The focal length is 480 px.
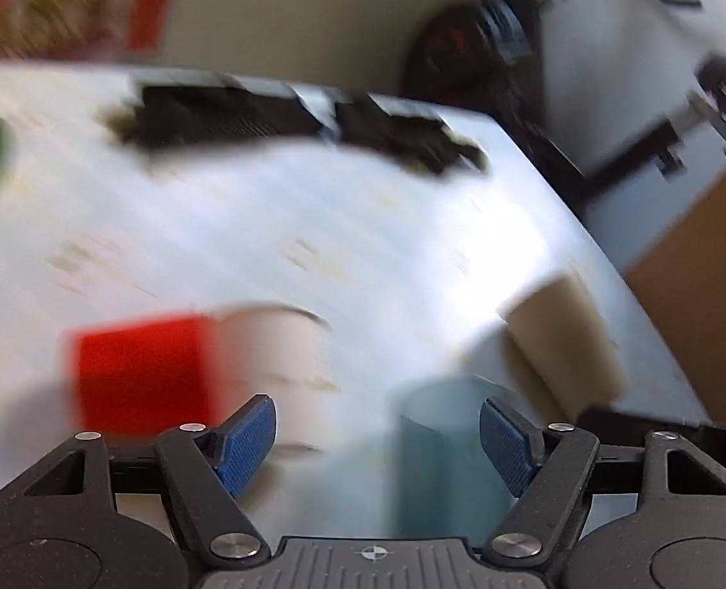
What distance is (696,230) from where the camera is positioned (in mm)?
461

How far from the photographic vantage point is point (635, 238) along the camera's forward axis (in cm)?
92.6

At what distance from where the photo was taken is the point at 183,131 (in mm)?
349

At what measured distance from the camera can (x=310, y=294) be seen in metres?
0.31

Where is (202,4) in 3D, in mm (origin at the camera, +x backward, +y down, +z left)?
(-1101, -808, 454)

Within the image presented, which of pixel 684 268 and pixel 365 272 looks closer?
pixel 365 272

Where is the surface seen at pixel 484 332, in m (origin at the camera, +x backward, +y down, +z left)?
(-0.358, 0.029, -0.093)

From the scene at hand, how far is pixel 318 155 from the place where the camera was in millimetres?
415

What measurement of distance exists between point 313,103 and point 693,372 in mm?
531

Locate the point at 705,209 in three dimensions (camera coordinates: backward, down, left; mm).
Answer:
(-450, -100, -403)

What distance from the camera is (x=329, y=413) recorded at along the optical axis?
265 mm

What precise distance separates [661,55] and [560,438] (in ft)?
4.20

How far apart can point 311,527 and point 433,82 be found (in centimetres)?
127.7

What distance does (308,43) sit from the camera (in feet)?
4.40

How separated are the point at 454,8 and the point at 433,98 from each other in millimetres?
292

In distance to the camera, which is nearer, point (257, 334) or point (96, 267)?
point (257, 334)

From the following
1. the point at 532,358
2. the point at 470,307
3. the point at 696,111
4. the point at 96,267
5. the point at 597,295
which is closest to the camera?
the point at 96,267

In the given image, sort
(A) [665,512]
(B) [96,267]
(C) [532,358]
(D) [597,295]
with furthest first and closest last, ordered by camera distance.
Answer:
1. (D) [597,295]
2. (C) [532,358]
3. (B) [96,267]
4. (A) [665,512]

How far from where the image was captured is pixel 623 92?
1.05 m

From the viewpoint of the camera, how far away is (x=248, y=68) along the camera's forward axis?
4.392 ft

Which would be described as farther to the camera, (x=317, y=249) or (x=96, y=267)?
(x=317, y=249)

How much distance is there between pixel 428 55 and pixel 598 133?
540 mm

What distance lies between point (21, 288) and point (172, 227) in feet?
0.37
